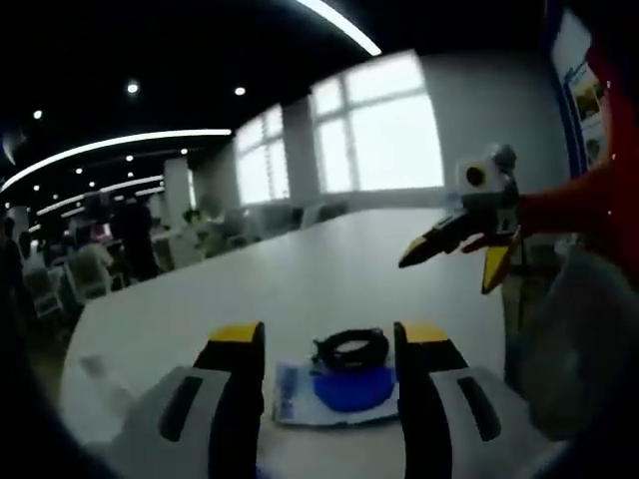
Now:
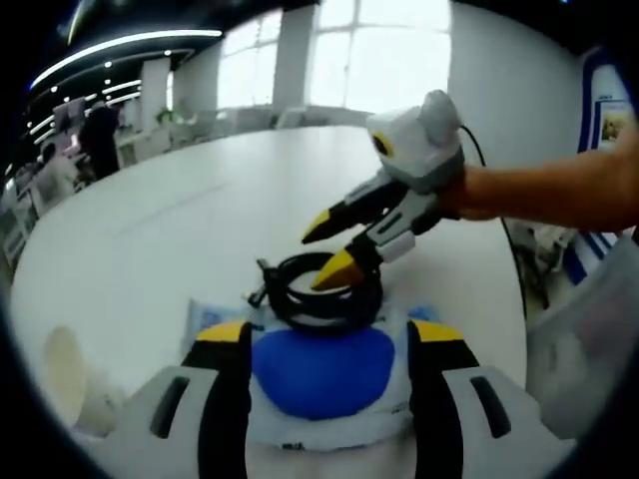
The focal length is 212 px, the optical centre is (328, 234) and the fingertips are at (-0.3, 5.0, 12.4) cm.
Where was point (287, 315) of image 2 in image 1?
[334, 365]
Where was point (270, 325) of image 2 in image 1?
[324, 372]
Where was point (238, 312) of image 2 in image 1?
[306, 366]
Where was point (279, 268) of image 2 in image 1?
[327, 342]
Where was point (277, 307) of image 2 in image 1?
[327, 363]
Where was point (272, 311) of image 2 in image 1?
[324, 365]
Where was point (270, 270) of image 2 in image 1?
[321, 344]
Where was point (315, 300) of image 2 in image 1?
[349, 354]
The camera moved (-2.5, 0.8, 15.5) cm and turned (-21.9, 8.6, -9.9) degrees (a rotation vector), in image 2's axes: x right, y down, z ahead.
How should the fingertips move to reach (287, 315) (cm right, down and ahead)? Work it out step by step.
Same point in image 1: (334, 365)
Lens distortion: too large to triangulate
Depth by eye ≈ 15.8 cm
Right of the camera ≈ -3.3 cm
Down from the camera ≈ 6.5 cm
From the fingertips = (right, down, depth) - fingertips = (-3.3, 6.5, 15.8) - (-0.3, 5.0, 12.4) = (-3.0, 1.5, 3.4) cm
Between the fingers? no
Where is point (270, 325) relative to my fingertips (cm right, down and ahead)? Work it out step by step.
Same point in image 1: (324, 372)
Lens distortion: too large to triangulate
Depth by eye ≈ 15.5 cm
Right of the camera ≈ -4.7 cm
Down from the camera ≈ 7.4 cm
From the fingertips = (right, down, depth) - fingertips = (-4.7, 7.4, 15.5) - (-0.3, 5.0, 12.4) = (-4.4, 2.4, 3.1) cm
Between the fingers? no
